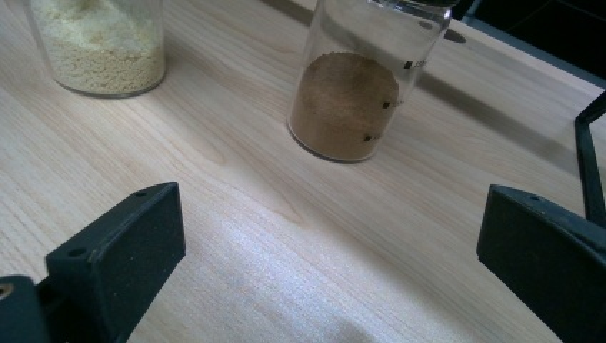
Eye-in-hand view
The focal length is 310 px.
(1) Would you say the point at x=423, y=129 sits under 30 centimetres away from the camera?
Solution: yes
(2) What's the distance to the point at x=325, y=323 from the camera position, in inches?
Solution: The point at x=325, y=323 sits about 4.4 inches away.
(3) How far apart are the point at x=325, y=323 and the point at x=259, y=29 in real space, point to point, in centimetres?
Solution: I get 23.7 centimetres.
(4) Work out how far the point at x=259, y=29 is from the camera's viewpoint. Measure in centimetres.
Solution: That's 26.3 centimetres.
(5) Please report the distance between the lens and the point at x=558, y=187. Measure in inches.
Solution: I'd say 8.4 inches.
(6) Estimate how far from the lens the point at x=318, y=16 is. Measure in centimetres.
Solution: Roughly 14.2 centimetres from the viewpoint.
